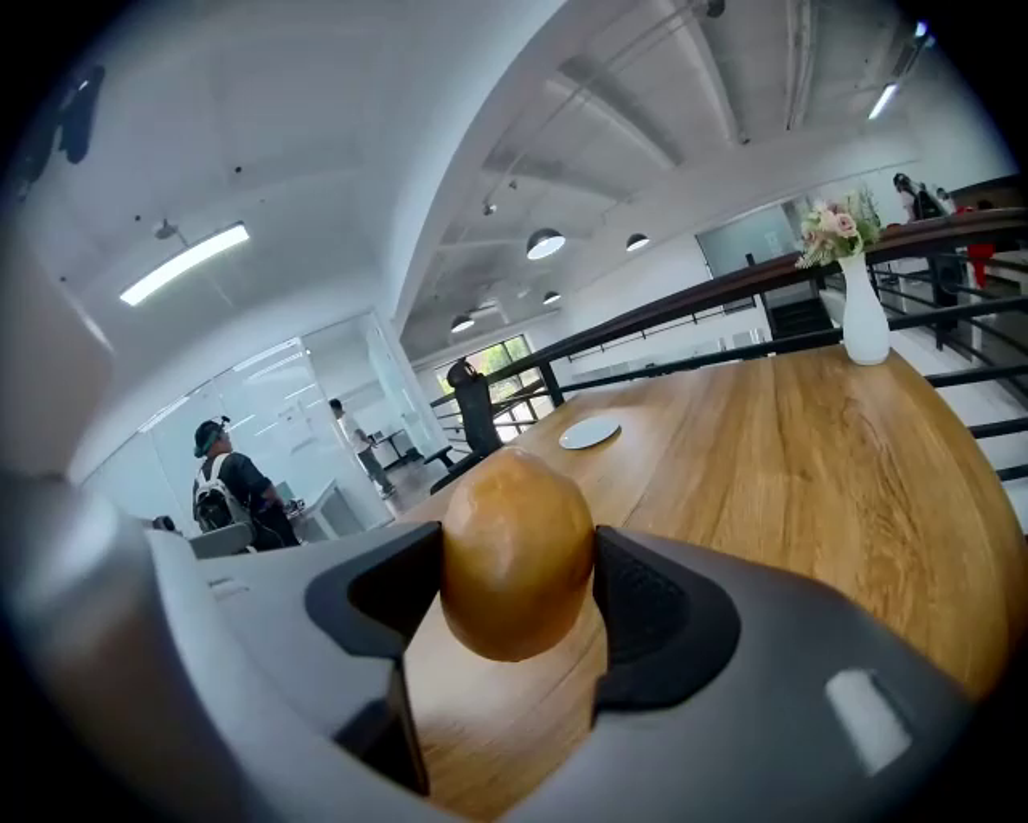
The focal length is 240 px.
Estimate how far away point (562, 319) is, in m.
7.18
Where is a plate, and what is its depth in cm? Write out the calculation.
Pixel: (590, 433)
Edge pixels: (560, 446), (614, 420)
Apparent size = √((614 − 560)² + (446 − 420)²) = 60 px
True size ≈ 15.4 cm
Depth = focal length × true size ÷ apparent size = 240 × 15.4 ÷ 60 = 61.6 cm
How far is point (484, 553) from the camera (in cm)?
7.7
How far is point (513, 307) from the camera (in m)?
6.38
